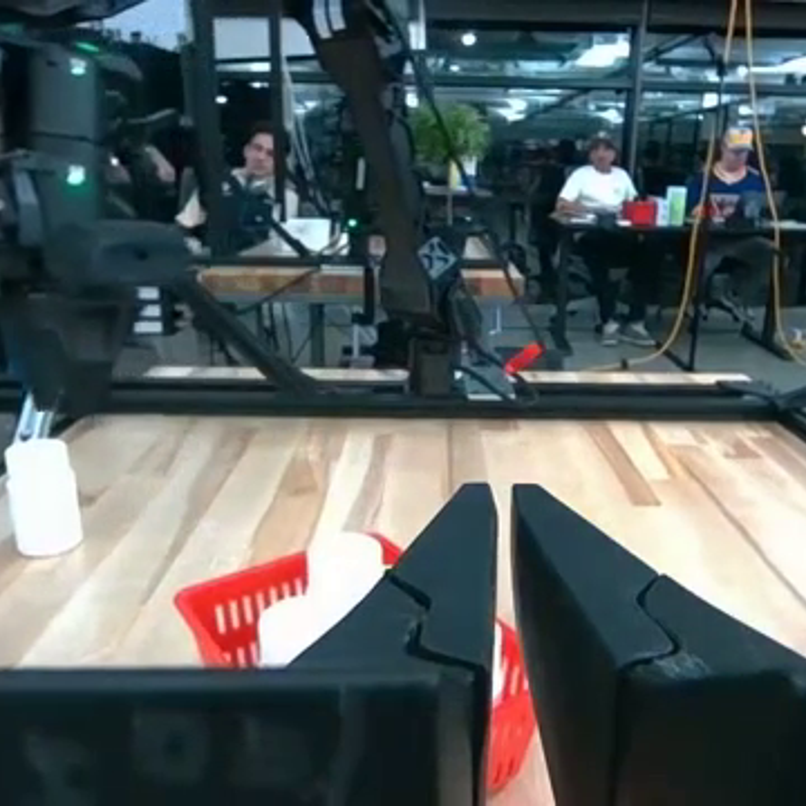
Q: Looking at the wrist camera feed, what's the up/down separation between the basket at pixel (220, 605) and the gripper's pointing line? Measure in inches.
A: 6.2 in down
Q: Do we move right or left to line up with the basket?
A: left
